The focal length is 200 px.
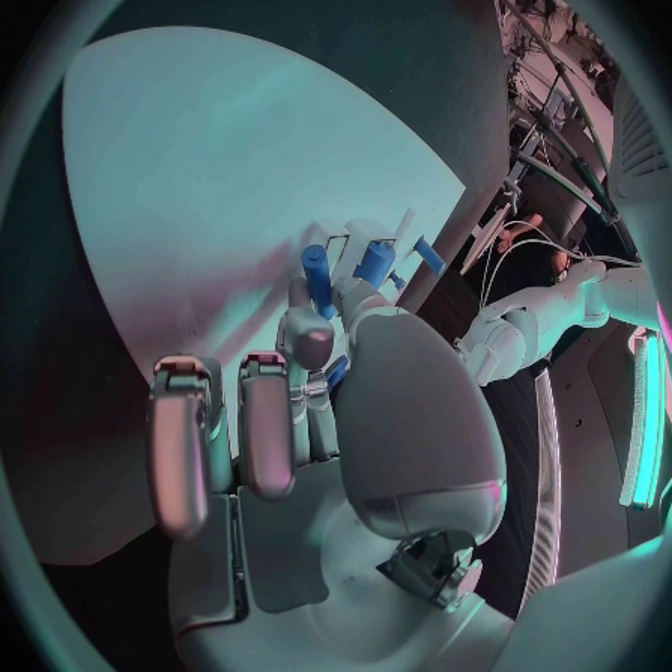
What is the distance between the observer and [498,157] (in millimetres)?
268

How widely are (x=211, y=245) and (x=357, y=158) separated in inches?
3.42

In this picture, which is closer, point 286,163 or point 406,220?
point 286,163

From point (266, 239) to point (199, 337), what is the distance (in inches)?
2.30

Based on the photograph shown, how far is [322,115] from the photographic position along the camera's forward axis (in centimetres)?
7.2

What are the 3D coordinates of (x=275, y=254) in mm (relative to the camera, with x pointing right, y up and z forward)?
(-34, 37, 109)

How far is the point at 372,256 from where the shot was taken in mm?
137

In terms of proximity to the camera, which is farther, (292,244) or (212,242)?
(292,244)

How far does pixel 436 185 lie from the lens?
0.604 feet

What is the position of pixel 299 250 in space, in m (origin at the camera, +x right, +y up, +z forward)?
(-0.022, 0.042, 0.120)

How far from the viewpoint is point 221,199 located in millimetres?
68

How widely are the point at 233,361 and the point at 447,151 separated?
0.249 m

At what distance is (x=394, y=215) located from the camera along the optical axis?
167 millimetres

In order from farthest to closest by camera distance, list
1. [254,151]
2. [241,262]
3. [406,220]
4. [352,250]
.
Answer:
[406,220] → [352,250] → [241,262] → [254,151]

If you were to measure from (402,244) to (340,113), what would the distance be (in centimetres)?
15.4

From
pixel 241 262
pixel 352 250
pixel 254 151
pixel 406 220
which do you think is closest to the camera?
pixel 254 151

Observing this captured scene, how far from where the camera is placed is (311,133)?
2.96 inches

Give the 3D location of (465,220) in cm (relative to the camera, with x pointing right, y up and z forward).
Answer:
(29.7, 21.6, 38.6)

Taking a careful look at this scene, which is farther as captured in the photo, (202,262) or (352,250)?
(352,250)

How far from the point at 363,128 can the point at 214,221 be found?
0.085 meters

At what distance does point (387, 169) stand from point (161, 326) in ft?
0.512

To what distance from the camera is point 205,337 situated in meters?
0.105

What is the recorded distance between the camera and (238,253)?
9.0cm
